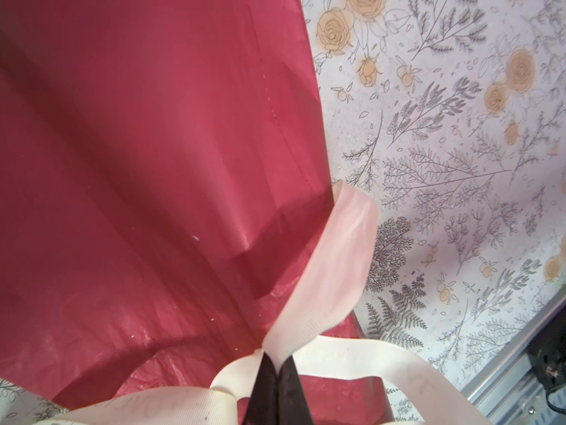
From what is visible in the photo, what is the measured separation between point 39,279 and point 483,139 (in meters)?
0.37

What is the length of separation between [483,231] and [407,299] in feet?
0.35

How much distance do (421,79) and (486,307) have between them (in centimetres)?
23.2

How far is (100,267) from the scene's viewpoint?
0.15m

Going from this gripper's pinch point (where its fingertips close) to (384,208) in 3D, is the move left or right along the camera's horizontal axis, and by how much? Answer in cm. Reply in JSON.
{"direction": "right", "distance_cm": 9.2}

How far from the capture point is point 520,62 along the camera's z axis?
0.800 feet

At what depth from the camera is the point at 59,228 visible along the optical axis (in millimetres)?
141

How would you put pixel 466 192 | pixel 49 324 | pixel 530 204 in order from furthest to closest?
pixel 530 204, pixel 466 192, pixel 49 324

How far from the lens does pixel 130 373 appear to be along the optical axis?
153 millimetres

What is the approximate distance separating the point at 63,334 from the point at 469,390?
0.38 m

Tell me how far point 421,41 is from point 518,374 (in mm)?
363

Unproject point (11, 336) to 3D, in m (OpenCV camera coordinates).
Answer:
(-0.162, 0.069, 0.135)

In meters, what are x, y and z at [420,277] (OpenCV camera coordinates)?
(0.133, 0.060, 0.229)

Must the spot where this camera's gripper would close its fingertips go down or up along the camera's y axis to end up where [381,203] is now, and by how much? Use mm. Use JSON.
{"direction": "up", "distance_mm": 62}

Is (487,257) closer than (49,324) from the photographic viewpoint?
No

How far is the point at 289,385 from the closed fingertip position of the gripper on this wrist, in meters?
0.02

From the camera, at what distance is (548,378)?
279 millimetres

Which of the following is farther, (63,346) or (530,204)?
(530,204)

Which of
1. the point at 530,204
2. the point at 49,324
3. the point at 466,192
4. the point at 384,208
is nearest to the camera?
the point at 49,324

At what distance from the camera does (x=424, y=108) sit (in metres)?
0.22

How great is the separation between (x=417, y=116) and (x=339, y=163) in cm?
8.5

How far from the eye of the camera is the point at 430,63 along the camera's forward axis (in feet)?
0.70

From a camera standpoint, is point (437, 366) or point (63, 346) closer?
point (63, 346)

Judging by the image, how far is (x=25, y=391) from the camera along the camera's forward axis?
0.15 meters

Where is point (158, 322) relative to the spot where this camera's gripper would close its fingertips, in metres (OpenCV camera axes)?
(-0.084, 0.016, 0.068)

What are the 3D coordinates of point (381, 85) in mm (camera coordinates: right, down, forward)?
(82, -98, 203)

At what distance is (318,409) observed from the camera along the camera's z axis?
16.9 centimetres
